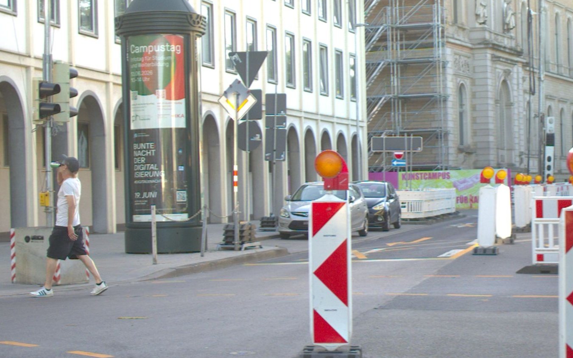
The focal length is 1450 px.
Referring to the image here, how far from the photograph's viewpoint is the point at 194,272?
2211cm

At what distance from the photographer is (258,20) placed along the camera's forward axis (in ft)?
171

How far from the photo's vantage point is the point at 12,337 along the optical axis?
12565mm

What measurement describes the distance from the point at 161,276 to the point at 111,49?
18.4 m

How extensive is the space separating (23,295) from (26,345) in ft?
21.2

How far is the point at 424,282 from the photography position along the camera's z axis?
1844 cm

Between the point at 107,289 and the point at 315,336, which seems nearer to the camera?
the point at 315,336

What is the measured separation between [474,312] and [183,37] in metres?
13.4

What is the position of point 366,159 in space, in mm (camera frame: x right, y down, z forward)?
(3817, -930, 69521)

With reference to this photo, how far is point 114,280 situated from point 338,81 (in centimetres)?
4397

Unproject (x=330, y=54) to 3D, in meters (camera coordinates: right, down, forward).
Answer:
(1.88, -5.30, 61.97)

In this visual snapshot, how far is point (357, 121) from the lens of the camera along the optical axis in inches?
2605

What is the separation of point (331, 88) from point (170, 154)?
35.7m

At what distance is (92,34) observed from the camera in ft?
123

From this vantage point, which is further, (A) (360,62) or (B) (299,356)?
(A) (360,62)

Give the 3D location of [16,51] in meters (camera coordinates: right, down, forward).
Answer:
(-6.04, -2.84, 32.60)

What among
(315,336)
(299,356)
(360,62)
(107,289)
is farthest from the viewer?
(360,62)

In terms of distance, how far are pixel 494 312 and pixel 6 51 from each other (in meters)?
19.9

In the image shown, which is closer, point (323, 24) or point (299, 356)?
point (299, 356)

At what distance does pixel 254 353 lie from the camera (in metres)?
11.1

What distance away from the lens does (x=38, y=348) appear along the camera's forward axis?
1177 cm

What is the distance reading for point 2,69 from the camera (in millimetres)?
32014

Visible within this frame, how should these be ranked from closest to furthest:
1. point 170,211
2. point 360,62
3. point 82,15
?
point 170,211, point 82,15, point 360,62
